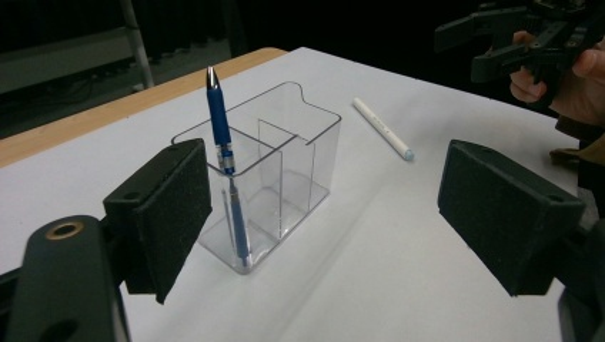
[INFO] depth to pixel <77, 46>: 147 cm
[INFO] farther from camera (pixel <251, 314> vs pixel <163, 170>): pixel <251, 314>
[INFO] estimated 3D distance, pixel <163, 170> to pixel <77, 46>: 183 cm
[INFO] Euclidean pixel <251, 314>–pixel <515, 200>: 19 cm
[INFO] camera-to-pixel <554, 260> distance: 7 cm
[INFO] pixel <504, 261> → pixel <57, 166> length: 40 cm
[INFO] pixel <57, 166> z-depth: 33 cm
